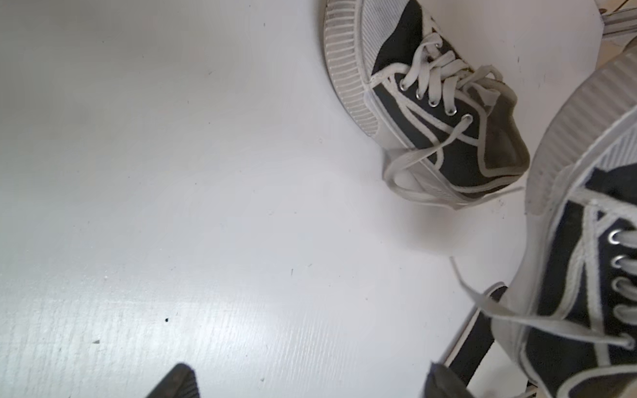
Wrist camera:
1. Give me the range from the camera to the spot at (430, 225).
Roughly 14.5in.
2. Give the 3D distance separating the spot at (430, 225) and the spot at (172, 69).
Roughly 11.6in.
3. Between the spot at (211, 390) and the spot at (147, 59), how far is it?
Roughly 8.2in.
4. Tell me the distance from the camera to the spot at (147, 59).
Roughly 7.0in.
5. The spot at (84, 122) is how far from the spot at (352, 390)?
Roughly 12.1in.
6. Determine whether the spot at (172, 69) is positioned at a distance of less than 14in from the camera. Yes or no?
Yes.
7. What's the depth of the spot at (159, 318) in this frame?
Roughly 7.9in.
